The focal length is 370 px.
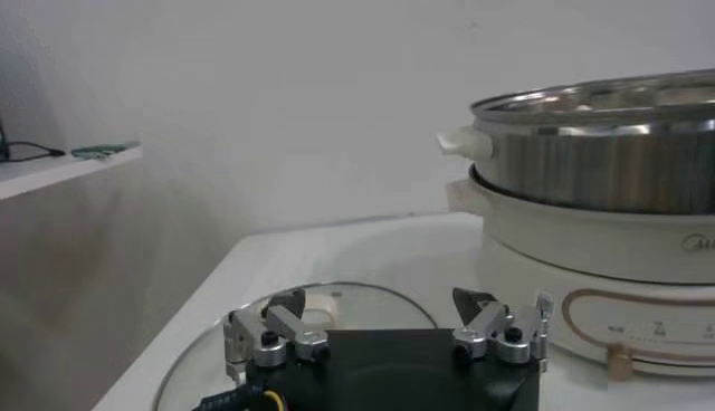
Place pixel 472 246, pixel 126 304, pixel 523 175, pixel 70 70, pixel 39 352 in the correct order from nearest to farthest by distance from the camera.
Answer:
pixel 523 175, pixel 472 246, pixel 70 70, pixel 126 304, pixel 39 352

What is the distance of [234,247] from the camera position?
69.1 cm

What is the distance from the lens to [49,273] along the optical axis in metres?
0.80

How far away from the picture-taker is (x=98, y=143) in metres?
0.70

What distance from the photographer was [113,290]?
81.1 cm

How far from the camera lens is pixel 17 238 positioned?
775 mm

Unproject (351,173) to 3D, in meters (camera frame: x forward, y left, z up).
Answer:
(0.696, 0.018, 0.067)

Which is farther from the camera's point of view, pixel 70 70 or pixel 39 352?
pixel 39 352

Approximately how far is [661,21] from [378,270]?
607mm

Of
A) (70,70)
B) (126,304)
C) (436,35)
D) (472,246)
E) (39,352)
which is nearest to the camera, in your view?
(472,246)

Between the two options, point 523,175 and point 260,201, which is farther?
point 260,201

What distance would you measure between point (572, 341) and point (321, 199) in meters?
0.50

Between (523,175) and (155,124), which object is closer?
(523,175)

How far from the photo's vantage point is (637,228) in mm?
255

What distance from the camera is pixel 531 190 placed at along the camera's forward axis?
301 millimetres

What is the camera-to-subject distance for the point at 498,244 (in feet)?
1.19

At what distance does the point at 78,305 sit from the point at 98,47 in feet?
1.86

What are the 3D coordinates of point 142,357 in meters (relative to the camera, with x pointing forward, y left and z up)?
(0.415, 0.250, -0.170)

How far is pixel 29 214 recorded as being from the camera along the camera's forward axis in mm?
756

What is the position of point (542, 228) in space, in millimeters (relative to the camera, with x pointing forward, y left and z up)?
(303, -151, -16)

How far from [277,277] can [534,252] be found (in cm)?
36.9

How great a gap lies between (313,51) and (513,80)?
0.35m

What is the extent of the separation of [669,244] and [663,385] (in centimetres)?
12.8
